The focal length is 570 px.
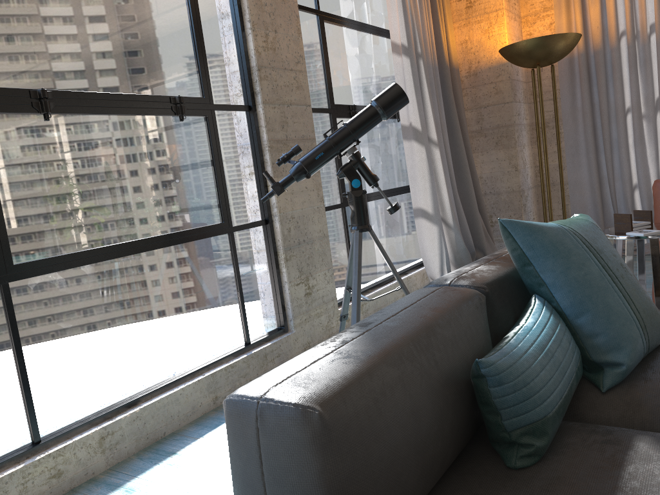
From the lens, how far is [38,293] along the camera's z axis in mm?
2115

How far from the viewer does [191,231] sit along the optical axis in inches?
107

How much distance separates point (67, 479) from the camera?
210 cm

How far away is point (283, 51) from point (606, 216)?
135 inches

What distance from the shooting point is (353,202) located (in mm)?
2675

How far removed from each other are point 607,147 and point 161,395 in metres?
4.28

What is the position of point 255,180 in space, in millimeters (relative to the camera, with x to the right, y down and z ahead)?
(-407, -365, 3127)

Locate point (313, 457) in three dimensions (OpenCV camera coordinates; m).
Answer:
(-0.02, 0.32, 0.87)

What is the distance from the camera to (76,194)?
226 cm

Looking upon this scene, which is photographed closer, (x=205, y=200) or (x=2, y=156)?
(x=2, y=156)

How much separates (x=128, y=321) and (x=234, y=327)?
64 centimetres

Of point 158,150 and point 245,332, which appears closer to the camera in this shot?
point 158,150

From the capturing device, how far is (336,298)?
3600mm

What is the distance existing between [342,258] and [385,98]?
142 cm

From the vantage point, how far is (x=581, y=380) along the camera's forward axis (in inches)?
60.4

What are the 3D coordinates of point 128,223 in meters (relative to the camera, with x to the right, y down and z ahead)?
(-0.86, -0.10, 2.45)

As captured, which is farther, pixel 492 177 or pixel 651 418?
pixel 492 177

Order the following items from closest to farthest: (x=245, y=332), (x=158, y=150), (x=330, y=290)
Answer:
(x=158, y=150) → (x=245, y=332) → (x=330, y=290)

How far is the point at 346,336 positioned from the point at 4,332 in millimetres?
1450

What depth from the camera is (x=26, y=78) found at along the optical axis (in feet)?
6.92

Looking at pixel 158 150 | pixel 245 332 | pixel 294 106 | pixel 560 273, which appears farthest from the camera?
pixel 294 106

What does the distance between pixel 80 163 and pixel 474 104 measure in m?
3.94

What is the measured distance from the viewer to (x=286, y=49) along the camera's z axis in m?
3.28
